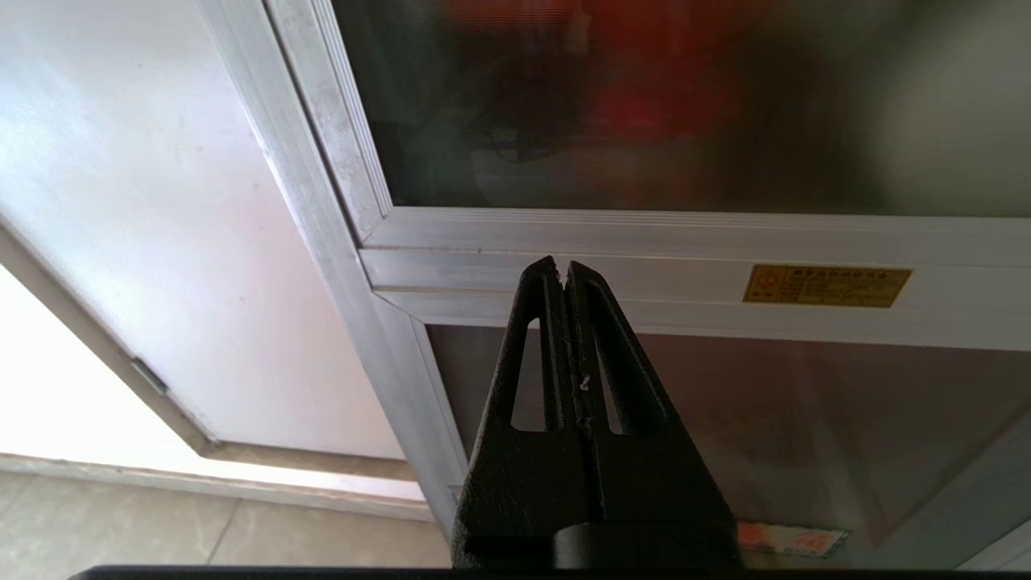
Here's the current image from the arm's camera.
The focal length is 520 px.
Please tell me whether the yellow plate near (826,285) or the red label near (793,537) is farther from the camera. The red label is further.
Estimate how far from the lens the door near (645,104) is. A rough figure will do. 0.26 m or so.
